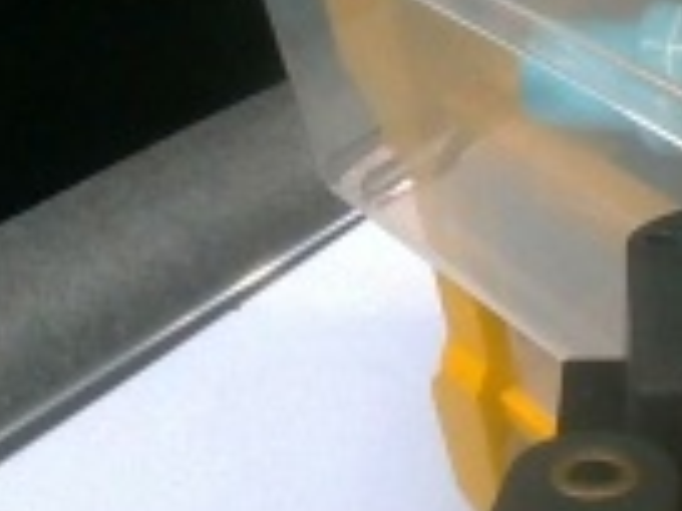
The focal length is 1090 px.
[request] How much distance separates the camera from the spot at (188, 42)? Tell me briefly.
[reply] Approximately 1.37 m.
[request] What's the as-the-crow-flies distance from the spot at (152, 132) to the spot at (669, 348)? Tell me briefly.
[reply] roughly 1.38 m
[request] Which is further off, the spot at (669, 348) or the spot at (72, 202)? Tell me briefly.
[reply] It would be the spot at (72, 202).
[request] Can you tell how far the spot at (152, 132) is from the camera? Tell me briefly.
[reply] Its depth is about 1.43 m.
